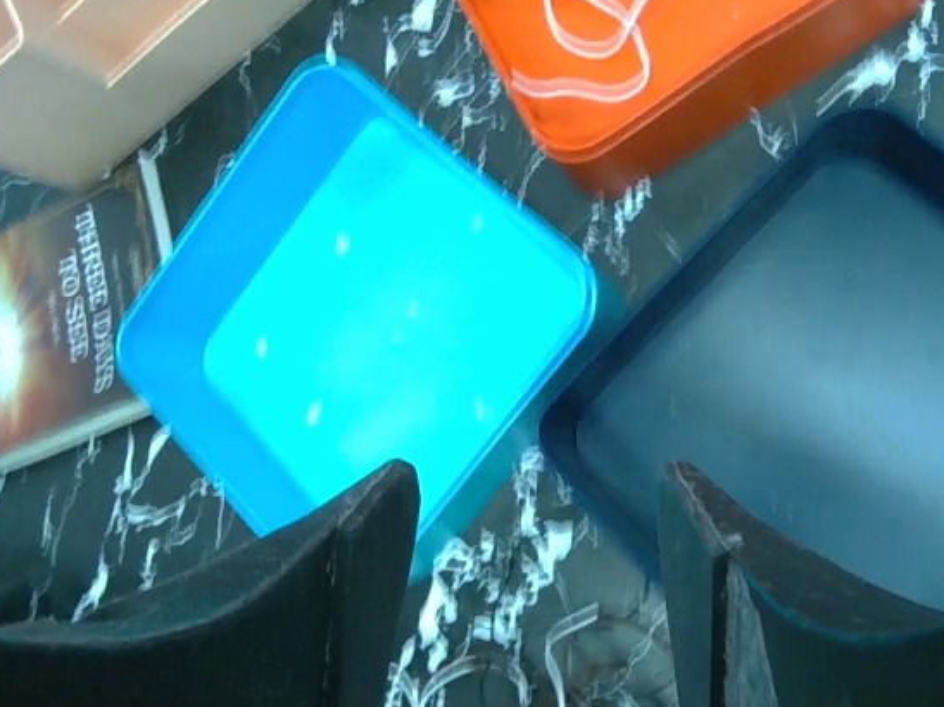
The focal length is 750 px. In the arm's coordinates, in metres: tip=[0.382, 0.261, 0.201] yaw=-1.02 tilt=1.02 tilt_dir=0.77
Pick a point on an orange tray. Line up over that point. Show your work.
Orange tray: at (772, 38)
Where the gripper would land: (685, 470)
Error right in the image ≈ 0.044 m
Error up in the image ≈ 0.165 m
Image right, in the arm's axes = (cos(yaw), sin(yaw)) = (cos(-1.02), sin(-1.02)) = (0.523, -0.852)
Image up, in the arm's axes = (-sin(yaw), cos(yaw)) = (0.852, 0.523)
Move = error right · image right + error up · image up = 0.044 · (0.523, -0.852) + 0.165 · (0.852, 0.523) = (0.164, 0.049) m
Target = tip + move = (0.382, 0.261) + (0.164, 0.049) = (0.546, 0.310) m
Length of the move = √(0.164² + 0.049²) = 0.171 m
Lined up before the move (within 0.02 m)? 0.171 ≥ 0.02, so no
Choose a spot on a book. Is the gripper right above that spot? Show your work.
Book: at (30, 300)
Where the gripper would land: (685, 470)
Error right in the image ≈ -0.376 m
Error up in the image ≈ 0.098 m
Image right, in the arm's axes = (cos(yaw), sin(yaw)) = (cos(-1.02), sin(-1.02)) = (0.523, -0.852)
Image up, in the arm's axes = (-sin(yaw), cos(yaw)) = (0.852, 0.523)
Move = error right · image right + error up · image up = -0.376 · (0.523, -0.852) + 0.098 · (0.852, 0.523) = (-0.113, 0.372) m
Target = tip + move = (0.382, 0.261) + (-0.113, 0.372) = (0.269, 0.633) m
Length of the move = √((-0.113)² + 0.372²) = 0.389 m
Lined up (within 0.02 m)? 0.389 ≥ 0.02, so no
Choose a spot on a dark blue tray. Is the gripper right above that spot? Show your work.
Dark blue tray: at (929, 395)
Where the gripper would land: (685, 470)
Error right in the image ≈ 0.096 m
Error up in the image ≈ 0.029 m
Image right, in the arm's axes = (cos(yaw), sin(yaw)) = (cos(-1.02), sin(-1.02)) = (0.523, -0.852)
Image up, in the arm's axes = (-sin(yaw), cos(yaw)) = (0.852, 0.523)
Move = error right · image right + error up · image up = 0.096 · (0.523, -0.852) + 0.029 · (0.852, 0.523) = (0.075, -0.067) m
Target = tip + move = (0.382, 0.261) + (0.075, -0.067) = (0.457, 0.194) m
Length of the move = √(0.075² + (-0.067)²) = 0.101 m
Lined up (within 0.02 m)? 0.101 ≥ 0.02, so no
